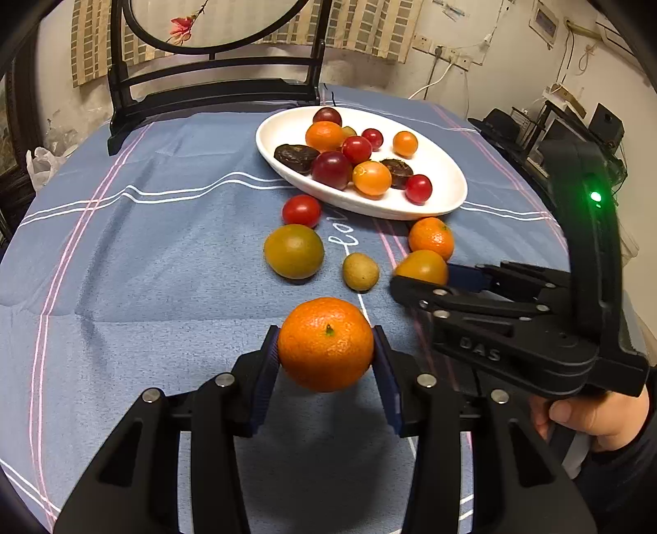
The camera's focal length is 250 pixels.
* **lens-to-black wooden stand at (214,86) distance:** 30.4 centimetres
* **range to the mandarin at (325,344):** 9.7 centimetres
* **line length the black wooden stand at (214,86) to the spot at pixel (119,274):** 34.0 centimetres
